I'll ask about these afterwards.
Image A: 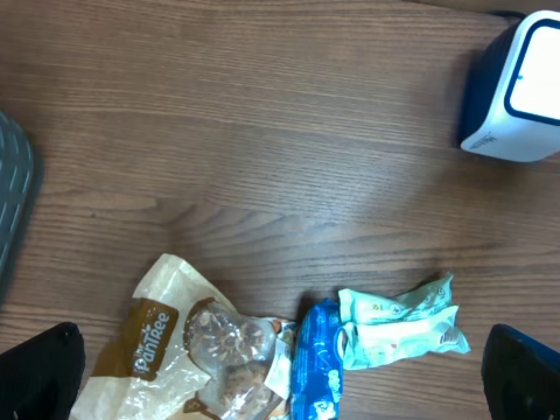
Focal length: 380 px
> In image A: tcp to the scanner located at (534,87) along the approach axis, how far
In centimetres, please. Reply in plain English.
Around 28.8cm forward.
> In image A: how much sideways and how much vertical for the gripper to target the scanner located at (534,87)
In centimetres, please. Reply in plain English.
Move 23.4cm to the right and 2.3cm up.
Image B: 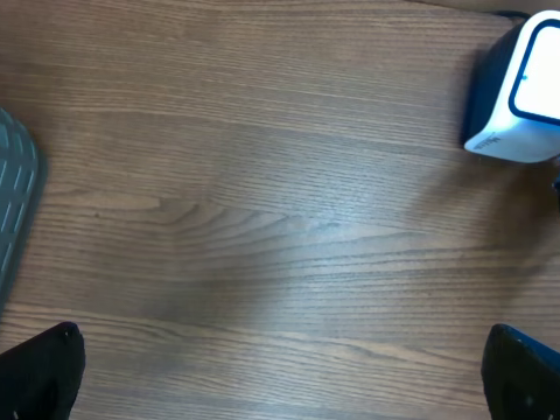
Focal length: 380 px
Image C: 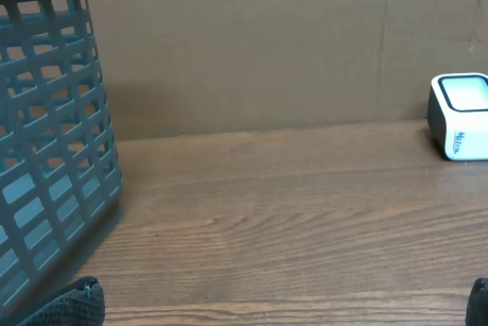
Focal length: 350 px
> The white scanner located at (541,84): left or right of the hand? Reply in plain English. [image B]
The white scanner located at (541,84)? right.
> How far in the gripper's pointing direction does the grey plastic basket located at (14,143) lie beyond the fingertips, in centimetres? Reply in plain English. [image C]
15.9cm from the fingertips.
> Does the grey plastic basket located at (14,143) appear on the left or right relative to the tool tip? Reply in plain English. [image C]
Left!
